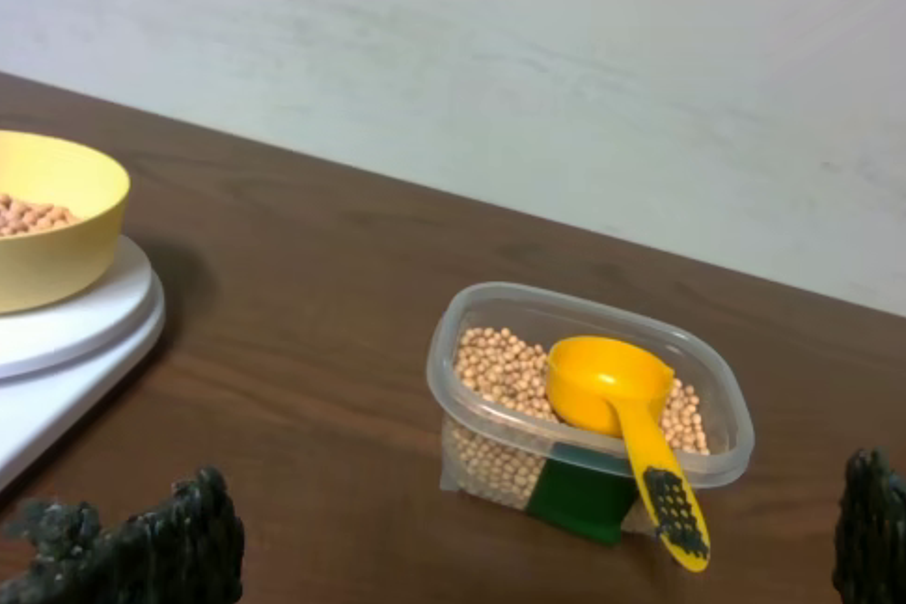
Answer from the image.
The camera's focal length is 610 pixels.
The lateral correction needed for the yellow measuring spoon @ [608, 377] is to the right.
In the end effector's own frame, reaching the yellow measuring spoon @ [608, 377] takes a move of 1.6 inches to the right, 3.4 inches down and 7.8 inches forward.
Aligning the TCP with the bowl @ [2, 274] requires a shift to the left.
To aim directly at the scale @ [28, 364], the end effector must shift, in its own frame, down.
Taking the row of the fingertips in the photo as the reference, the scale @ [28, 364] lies above it.
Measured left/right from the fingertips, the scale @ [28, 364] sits 8.6 inches to the left.
